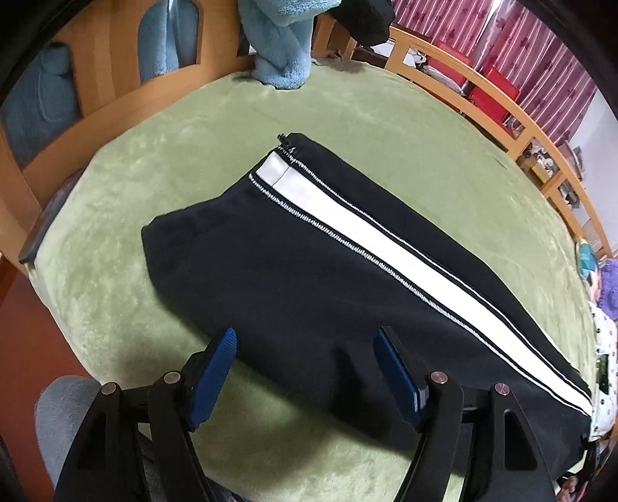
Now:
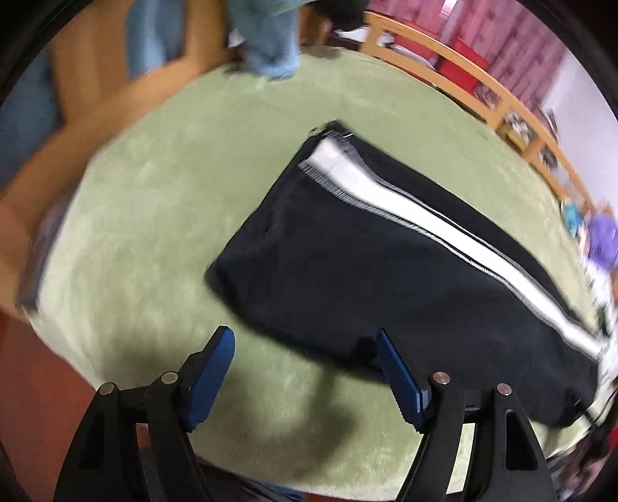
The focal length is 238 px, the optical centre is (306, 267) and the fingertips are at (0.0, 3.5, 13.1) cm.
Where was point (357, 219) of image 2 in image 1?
[298, 232]
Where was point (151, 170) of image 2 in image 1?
[140, 165]
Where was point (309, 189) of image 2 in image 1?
[253, 197]
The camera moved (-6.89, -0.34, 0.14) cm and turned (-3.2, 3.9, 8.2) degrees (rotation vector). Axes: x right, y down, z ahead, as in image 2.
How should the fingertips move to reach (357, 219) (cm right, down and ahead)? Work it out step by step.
Match in image 1: (298, 232)
Lens distortion: small
With the camera's turn undone = (298, 232) rotated by (3.2, -3.9, -8.2) degrees = (276, 221)
Shift in x = 276 - 357 = -81 px
Pixels from centre = 276 - 306 = -30 px
Depth = (focal length · move right - pixels from centre · move ahead) / shift = (238 · (-6.89) - (-30) · 0.14) / (-81) = (-1639.82 - (-4.2)) / (-81) = -1635.62 / (-81) = 20.2 cm
Right of the camera ≈ 4.5 cm
Down from the camera ≈ -4.3 cm
Offset = (right, down, depth) - fingertips = (4.5, -4.3, 20.2) - (0.0, 3.5, 13.1) = (4.5, -7.8, 7.1) cm
Between the fingers? no
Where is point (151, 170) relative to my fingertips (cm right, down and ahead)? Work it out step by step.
Match in image 1: (140, 165)
Lens distortion: too large to triangulate
Estimated depth ≈ 19.0 cm
Right of the camera ≈ -15.8 cm
Down from the camera ≈ -9.9 cm
Offset = (right, down, depth) - fingertips = (-15.8, -9.9, 19.0) - (0.0, 3.5, 13.1) = (-15.8, -13.4, 5.9) cm
Between the fingers? no
